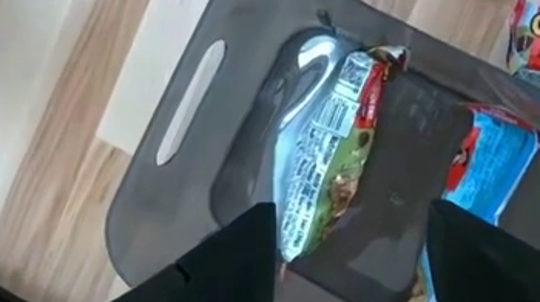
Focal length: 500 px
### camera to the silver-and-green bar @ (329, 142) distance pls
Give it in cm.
21.8 centimeters

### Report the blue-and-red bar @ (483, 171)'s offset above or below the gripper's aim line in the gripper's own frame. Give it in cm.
3.1 centimeters down

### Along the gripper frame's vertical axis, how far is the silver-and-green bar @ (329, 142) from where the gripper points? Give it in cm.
2.0 centimeters down

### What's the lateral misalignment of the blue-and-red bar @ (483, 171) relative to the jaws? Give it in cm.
6.5 centimeters to the right

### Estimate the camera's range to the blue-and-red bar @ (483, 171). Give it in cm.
21.5 centimeters

